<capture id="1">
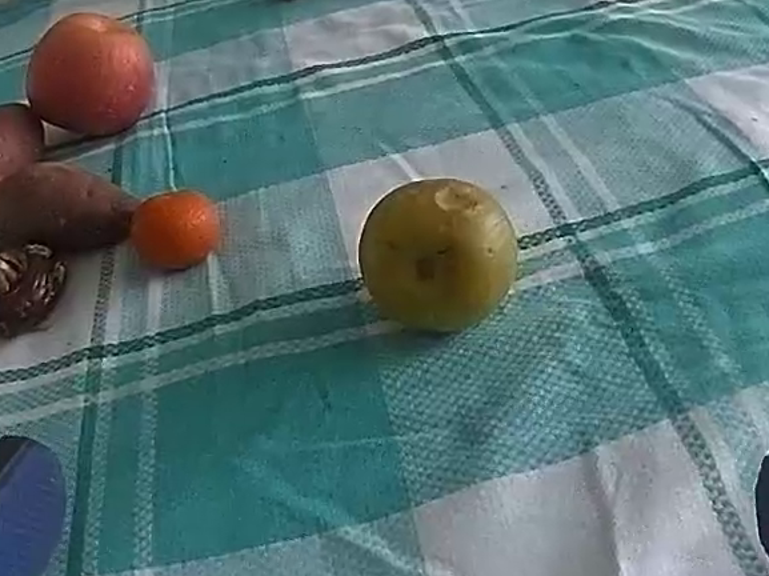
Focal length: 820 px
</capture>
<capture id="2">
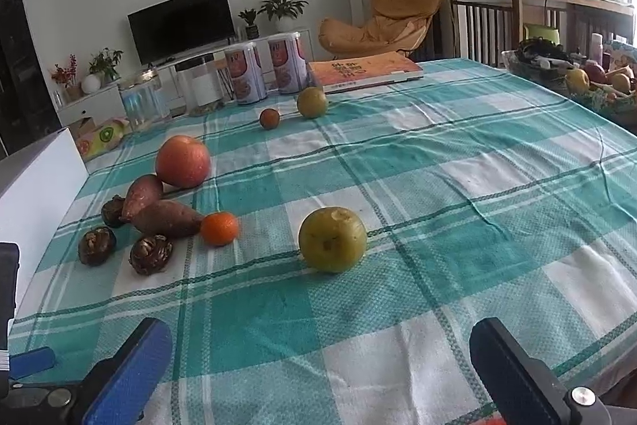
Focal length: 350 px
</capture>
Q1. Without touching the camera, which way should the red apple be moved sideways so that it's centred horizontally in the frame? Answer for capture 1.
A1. right

